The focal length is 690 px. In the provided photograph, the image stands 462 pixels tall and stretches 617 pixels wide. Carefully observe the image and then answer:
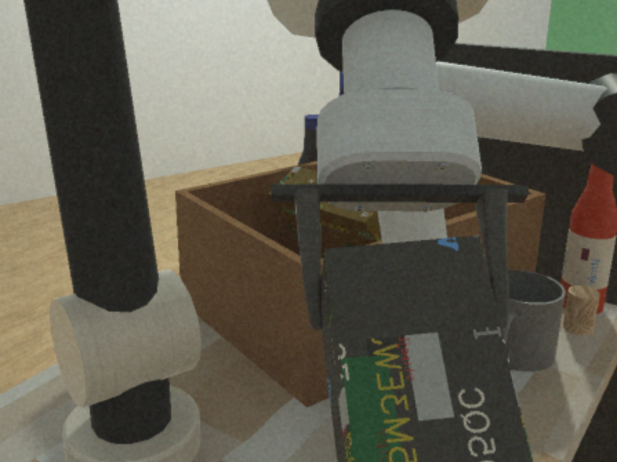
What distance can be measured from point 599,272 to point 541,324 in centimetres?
18.6

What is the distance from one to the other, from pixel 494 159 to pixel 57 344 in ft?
3.301

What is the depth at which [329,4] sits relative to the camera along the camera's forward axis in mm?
359

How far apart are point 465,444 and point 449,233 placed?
23.44 inches

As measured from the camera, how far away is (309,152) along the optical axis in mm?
1090

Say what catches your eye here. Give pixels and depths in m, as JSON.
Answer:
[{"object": "mug", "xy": [533, 320], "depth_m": 0.823}, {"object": "bottle", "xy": [591, 236], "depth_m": 0.938}, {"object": "cylinder", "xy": [581, 310], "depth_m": 0.917}]

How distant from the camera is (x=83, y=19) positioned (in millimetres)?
564

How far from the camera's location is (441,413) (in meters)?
0.260

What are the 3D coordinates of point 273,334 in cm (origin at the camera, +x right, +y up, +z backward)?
(-4.0, -11.8, -80.0)

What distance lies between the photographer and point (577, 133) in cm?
59.8

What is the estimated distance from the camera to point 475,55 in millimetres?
1365

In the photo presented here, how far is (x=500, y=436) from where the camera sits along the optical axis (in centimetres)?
25.7

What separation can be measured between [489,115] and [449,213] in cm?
49.9

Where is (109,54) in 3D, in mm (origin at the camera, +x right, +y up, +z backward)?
(-171, 152, -583)

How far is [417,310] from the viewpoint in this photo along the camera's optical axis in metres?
0.276
